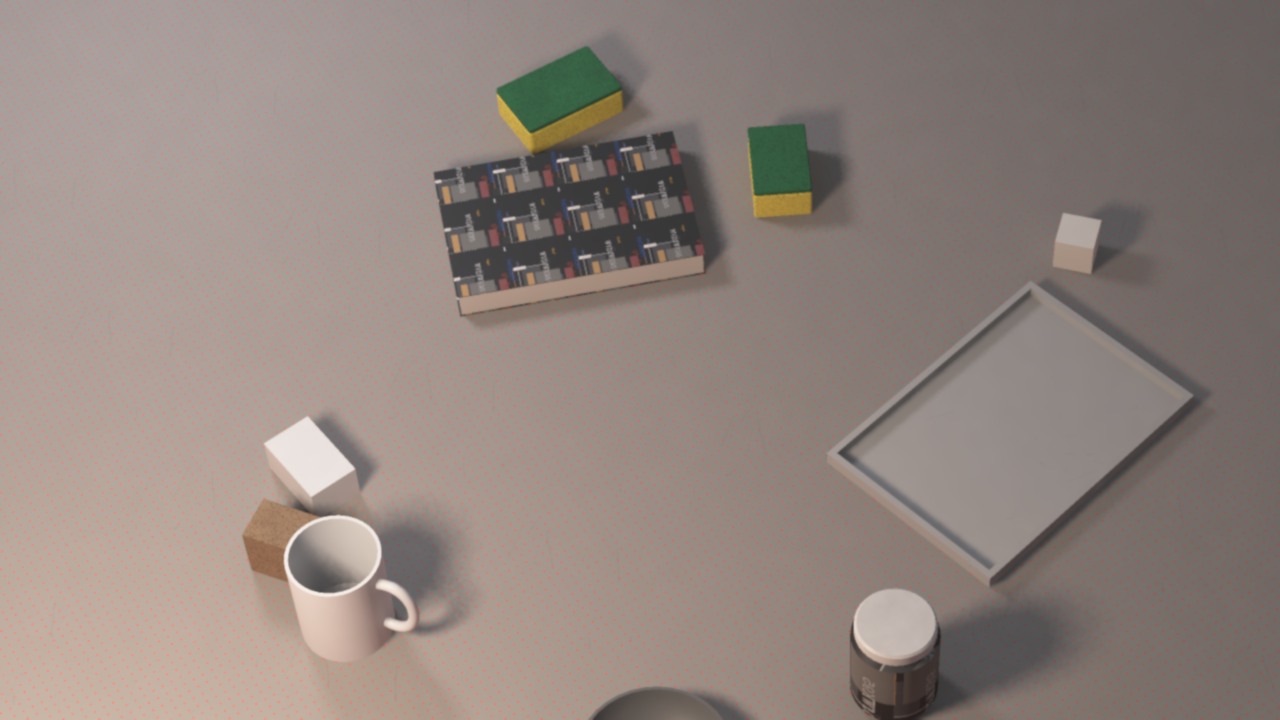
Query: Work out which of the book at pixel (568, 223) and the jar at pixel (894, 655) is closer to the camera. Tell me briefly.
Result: The jar, it seems.
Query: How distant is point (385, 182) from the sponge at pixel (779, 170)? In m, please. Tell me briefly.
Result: approx 0.41 m
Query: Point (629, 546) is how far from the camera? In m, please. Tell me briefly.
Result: 2.77 m or so.
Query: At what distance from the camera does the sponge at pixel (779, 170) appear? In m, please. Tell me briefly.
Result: Estimated at 2.99 m.
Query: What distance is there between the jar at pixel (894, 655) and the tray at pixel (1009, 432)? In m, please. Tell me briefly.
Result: Best guess: 0.35 m.
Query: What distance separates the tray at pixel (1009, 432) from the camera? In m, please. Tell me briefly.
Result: It's about 2.82 m away.
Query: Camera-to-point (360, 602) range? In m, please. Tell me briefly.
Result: It's about 2.64 m away.
